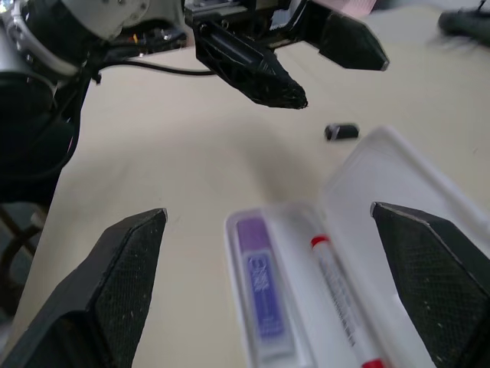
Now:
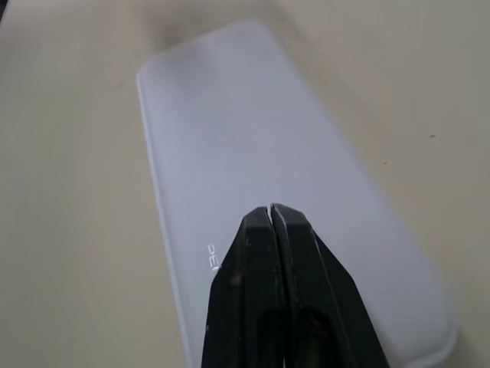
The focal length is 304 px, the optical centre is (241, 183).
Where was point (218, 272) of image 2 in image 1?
on the gripper
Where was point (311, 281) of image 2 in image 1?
on the gripper
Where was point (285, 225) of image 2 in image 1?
on the gripper
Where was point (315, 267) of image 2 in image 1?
on the gripper
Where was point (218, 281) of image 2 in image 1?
on the gripper
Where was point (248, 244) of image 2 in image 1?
on the gripper
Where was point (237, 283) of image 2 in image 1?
on the gripper
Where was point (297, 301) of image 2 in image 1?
on the gripper
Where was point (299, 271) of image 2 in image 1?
on the gripper
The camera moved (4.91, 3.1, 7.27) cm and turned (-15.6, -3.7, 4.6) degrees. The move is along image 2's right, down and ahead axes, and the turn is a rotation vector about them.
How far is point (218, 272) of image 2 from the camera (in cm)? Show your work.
Same point in image 1: it moves with the camera, so can't triangulate
Depth ≈ 6.8 cm
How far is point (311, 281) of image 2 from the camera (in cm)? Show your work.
Same point in image 1: it moves with the camera, so can't triangulate
Depth ≈ 6.3 cm
